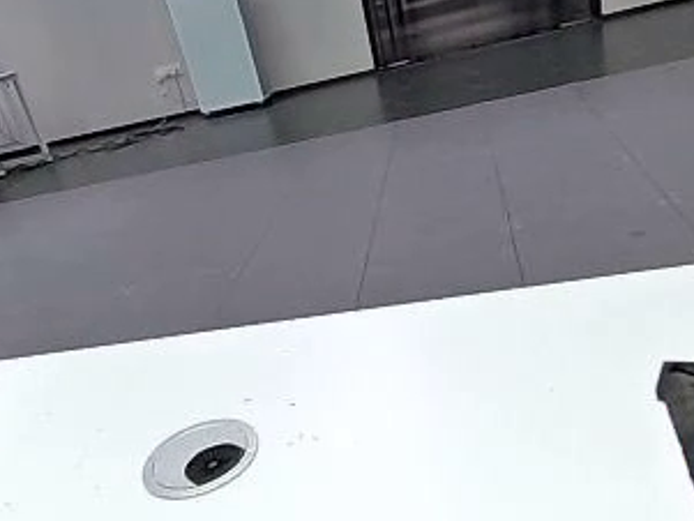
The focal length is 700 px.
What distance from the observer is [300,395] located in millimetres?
366

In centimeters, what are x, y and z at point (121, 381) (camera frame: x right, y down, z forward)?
(-14.1, 7.6, 42.6)

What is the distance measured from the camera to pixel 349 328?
1.398ft

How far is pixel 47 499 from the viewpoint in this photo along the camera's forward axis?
329 mm

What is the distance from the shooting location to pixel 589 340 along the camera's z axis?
1.162 ft

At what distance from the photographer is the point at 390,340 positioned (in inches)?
15.72

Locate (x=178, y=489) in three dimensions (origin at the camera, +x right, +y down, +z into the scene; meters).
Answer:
(-0.078, 0.106, 0.314)

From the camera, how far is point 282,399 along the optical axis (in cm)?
36.6

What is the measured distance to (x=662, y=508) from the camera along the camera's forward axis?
9.69 inches

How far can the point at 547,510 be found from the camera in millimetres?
256

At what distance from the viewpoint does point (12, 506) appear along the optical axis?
33.1 cm

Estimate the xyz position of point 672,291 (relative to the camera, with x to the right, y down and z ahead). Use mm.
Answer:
(175, 18, 382)
